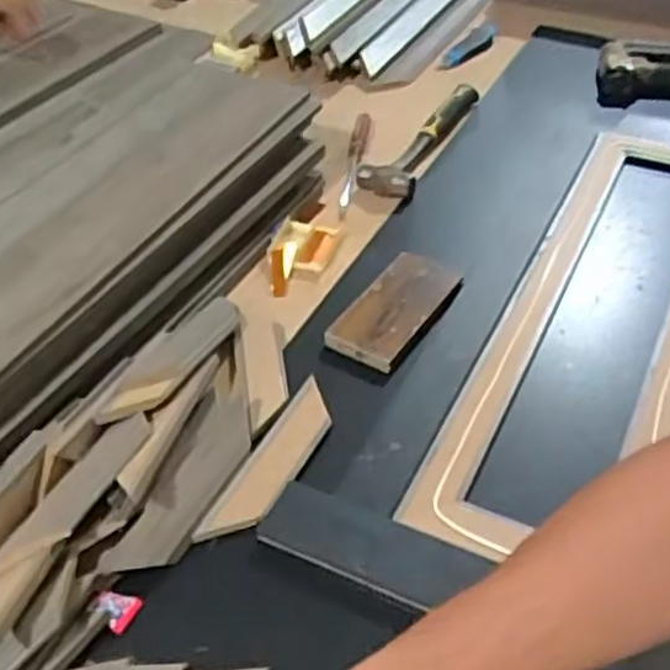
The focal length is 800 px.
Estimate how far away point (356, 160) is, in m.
1.028
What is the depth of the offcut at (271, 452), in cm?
68.8
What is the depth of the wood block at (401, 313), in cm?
82.4
